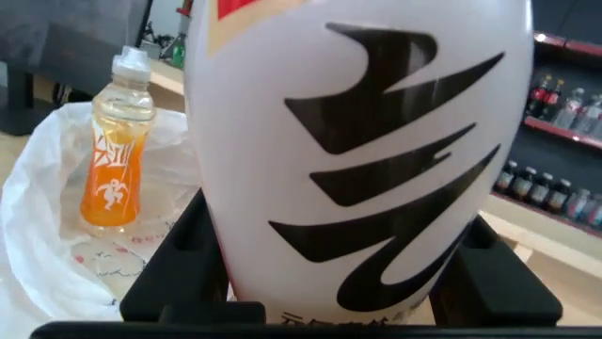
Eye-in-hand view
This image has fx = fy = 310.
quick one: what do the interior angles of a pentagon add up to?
The interior angles of a pentagon add up to 540 degrees.
quick q: the orange drink bottle at pixel column 118, row 155 under 20 inches from the cam? Answer yes or no.
yes
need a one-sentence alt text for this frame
A white container with bold black brush-style markings fills the middle of a gripper camera's view, with shelves of bottles behind it.
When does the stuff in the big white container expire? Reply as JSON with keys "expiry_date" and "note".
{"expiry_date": null, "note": "can't tell from the photo"}
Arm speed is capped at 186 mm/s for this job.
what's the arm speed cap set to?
The arm speed is capped at 186 mm/s.
Which is nearer to us in this shot, point column 222, row 22 or point column 211, row 227?
point column 222, row 22
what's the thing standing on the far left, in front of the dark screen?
a bottle of orange drink
